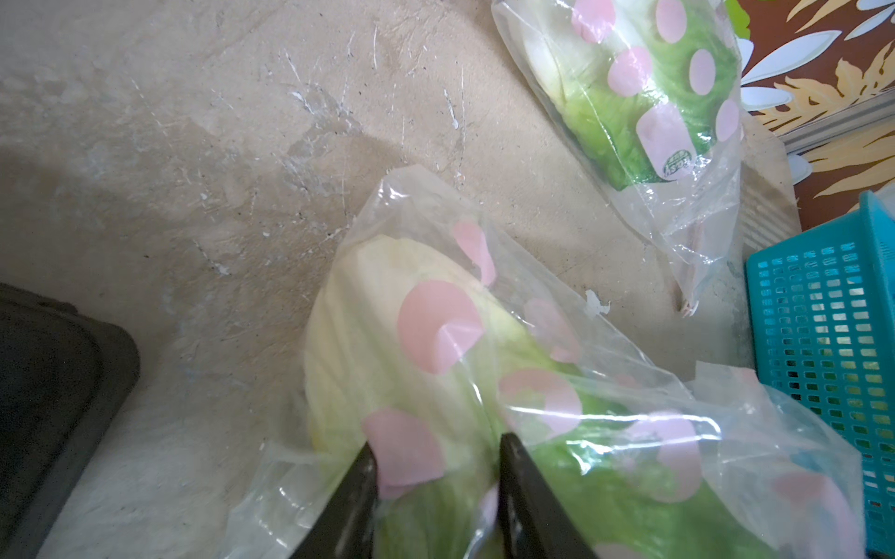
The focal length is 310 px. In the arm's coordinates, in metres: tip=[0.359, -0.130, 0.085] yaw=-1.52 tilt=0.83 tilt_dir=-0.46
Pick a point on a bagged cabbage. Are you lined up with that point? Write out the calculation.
Bagged cabbage: at (632, 68)
Going straight down, the gripper lands at: (446, 453)
Offset right in the image ~ 0.130 m
Offset up in the image ~ 0.189 m
Image right, in the arm's axes = (cos(yaw), sin(yaw)) = (cos(-1.52), sin(-1.52)) = (0.051, -0.999)
Image up, in the arm's axes = (-sin(yaw), cos(yaw)) = (0.999, 0.051)
Move = offset right * image right + offset up * image up = 0.130 * (0.051, -0.999) + 0.189 * (0.999, 0.051) = (0.195, -0.120) m
New position = tip + move = (0.359, -0.130) + (0.195, -0.120) = (0.554, -0.250) m
Length of the move = sqrt(0.195**2 + (-0.120)**2) = 0.229 m
Lined up (within 0.02 m)? 0.229 >= 0.02, so no
